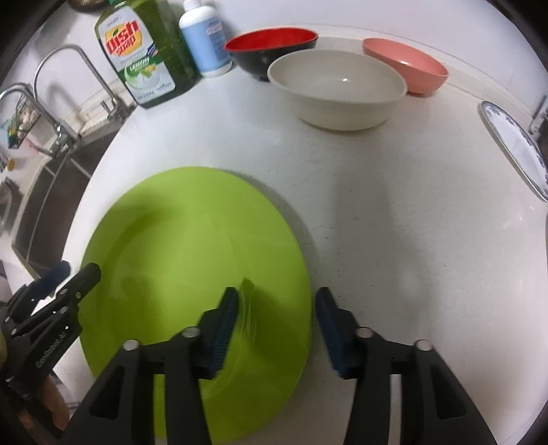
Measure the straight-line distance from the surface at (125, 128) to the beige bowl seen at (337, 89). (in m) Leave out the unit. 0.317
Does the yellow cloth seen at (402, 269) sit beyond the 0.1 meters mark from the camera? not found
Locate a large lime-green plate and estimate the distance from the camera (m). (188, 257), 0.134 meters
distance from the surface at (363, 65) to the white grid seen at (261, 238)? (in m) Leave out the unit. not in view
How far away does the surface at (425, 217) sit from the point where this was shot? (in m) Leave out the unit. 0.131
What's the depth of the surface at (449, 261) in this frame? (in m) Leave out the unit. 0.116
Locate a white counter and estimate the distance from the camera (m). (394, 240), 0.129 meters
